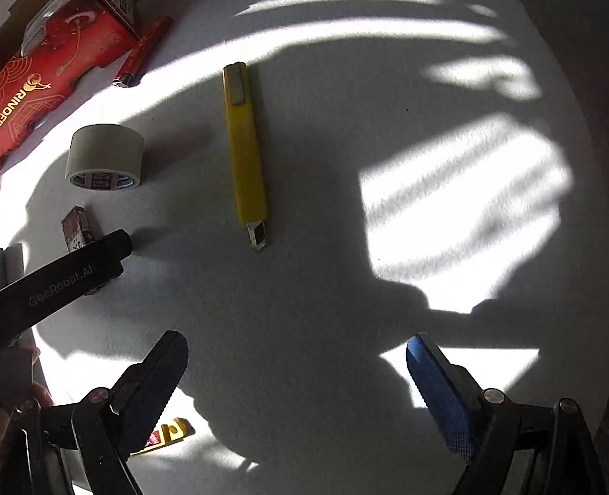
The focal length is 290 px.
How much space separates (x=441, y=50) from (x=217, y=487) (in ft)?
1.20

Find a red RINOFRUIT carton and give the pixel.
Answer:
(36, 70)

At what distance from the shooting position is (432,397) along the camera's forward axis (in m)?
0.09

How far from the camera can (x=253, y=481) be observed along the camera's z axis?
161mm

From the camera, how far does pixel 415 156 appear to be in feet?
0.52

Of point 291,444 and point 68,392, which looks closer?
point 291,444

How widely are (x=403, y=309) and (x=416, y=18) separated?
0.21m

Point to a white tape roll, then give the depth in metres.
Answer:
[106, 157], 0.143 metres

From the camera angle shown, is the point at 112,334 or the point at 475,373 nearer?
the point at 475,373

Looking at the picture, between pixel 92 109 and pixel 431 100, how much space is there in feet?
0.91

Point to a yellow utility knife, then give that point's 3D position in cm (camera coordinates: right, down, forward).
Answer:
(246,151), at (-3.4, -5.7, 16.6)

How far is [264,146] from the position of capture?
0.17 m

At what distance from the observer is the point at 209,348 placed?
0.553 ft

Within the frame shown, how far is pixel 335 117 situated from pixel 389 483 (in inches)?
9.69

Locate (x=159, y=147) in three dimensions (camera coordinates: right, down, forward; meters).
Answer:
(-0.101, -0.071, 0.180)

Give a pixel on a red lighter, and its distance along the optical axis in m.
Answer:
(141, 53), 0.185 m

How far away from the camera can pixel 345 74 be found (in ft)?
0.55

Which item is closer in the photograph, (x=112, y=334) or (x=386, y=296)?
(x=386, y=296)

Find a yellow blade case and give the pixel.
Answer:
[165, 435]

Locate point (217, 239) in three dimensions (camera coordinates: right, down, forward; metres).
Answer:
(-0.052, -0.005, 0.171)

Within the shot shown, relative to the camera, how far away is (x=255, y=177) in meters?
0.17

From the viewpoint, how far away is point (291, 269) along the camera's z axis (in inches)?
6.49
